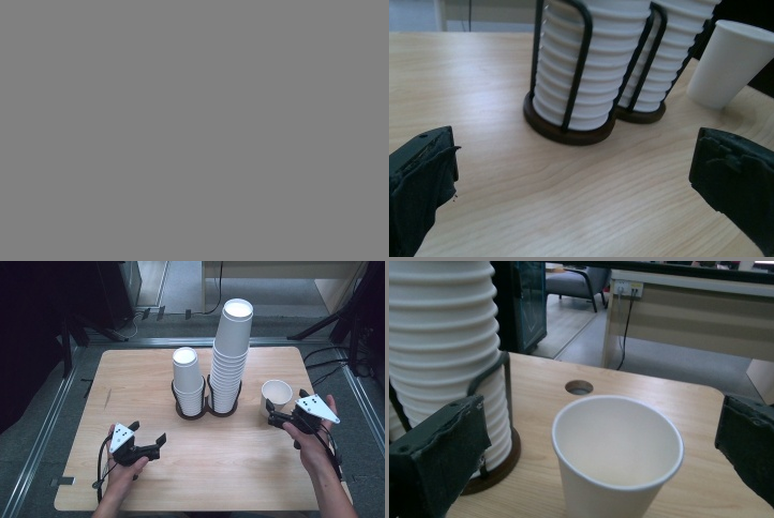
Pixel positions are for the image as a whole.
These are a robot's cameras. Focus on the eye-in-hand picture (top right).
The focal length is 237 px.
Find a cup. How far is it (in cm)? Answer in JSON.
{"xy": [730, 62], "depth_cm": 31.6}
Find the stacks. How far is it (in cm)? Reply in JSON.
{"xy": [601, 72], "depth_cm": 20.1}
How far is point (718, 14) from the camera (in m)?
1.112
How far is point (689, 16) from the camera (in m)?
0.222
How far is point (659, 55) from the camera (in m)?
0.248
